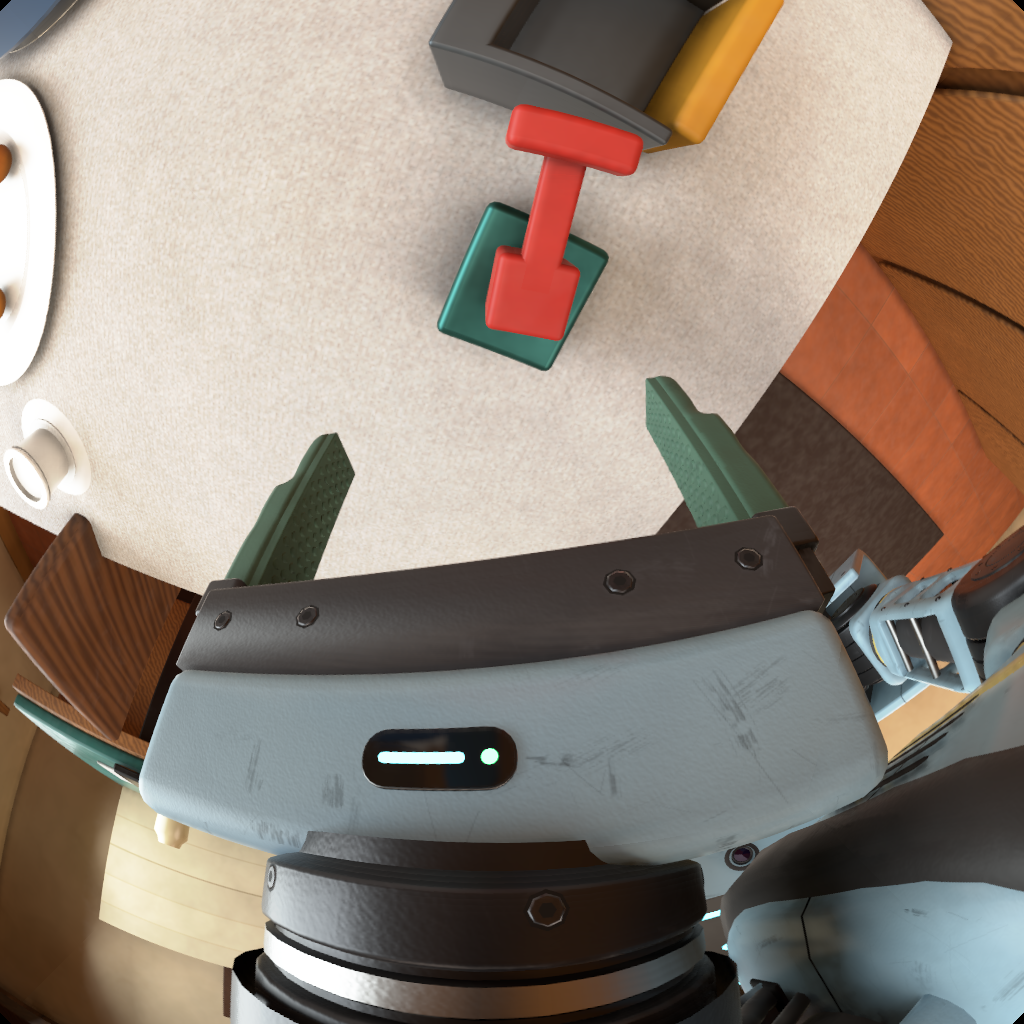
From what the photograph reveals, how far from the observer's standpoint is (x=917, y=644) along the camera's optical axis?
0.228 m

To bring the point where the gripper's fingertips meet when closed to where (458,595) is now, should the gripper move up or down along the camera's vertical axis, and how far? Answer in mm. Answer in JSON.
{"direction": "down", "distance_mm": 43}

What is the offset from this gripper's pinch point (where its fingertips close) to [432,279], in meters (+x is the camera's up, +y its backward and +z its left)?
(0.142, -0.135, 0.051)

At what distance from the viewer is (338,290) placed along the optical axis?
282 mm

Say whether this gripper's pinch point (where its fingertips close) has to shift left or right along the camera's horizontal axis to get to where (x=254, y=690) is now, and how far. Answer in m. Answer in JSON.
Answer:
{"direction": "left", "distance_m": 0.032}

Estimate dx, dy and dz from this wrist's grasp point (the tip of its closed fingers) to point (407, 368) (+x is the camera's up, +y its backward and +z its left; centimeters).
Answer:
(8.6, -18.1, 7.7)

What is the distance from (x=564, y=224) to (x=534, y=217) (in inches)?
0.58

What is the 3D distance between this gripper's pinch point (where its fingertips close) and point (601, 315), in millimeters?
217

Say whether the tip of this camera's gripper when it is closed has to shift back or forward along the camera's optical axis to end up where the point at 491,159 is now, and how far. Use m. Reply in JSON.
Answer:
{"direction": "forward", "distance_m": 0.078}

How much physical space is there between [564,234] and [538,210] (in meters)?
0.017

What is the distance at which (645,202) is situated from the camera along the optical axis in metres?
0.250

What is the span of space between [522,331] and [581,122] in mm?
111

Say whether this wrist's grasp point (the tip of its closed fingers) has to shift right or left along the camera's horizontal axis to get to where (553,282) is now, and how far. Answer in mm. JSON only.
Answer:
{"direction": "right", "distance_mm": 28}

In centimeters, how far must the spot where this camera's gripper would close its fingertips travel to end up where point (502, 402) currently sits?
21.7

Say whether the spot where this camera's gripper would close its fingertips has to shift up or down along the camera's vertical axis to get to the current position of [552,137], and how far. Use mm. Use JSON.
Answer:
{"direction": "up", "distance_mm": 128}

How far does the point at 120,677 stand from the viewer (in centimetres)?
52.5

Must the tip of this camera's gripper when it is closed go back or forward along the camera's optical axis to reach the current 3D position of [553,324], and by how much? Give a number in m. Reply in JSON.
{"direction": "forward", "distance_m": 0.058}

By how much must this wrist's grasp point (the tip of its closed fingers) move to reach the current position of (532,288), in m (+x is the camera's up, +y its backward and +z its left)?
(0.080, -0.045, -0.018)

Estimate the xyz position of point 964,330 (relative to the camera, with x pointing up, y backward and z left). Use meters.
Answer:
(0.507, -0.644, -1.265)

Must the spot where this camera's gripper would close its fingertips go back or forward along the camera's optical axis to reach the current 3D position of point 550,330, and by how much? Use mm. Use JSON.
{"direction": "forward", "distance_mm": 60}
